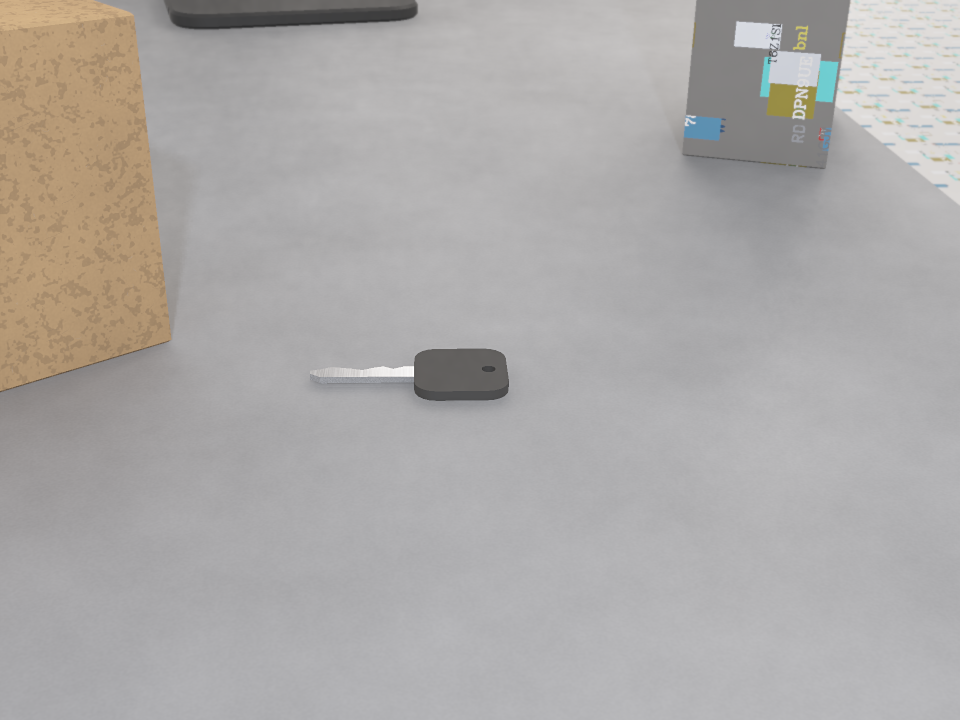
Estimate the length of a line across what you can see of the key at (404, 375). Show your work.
True size: about 5.5 cm
Opposite edges: (310, 375), (507, 375)
Size in pixels = 507 - 310 = 197 px
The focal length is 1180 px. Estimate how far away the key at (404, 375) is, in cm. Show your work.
Distance from the camera = focal length * true size / size in pixels = 1180 * 5.5 / 197 = 32.9 cm
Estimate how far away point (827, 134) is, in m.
0.51
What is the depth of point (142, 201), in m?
0.33
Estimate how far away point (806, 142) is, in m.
0.52
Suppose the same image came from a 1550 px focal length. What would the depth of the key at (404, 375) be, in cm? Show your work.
Distance from the camera = focal length * true size / size in pixels = 1550 * 5.5 / 197 = 43.3 cm
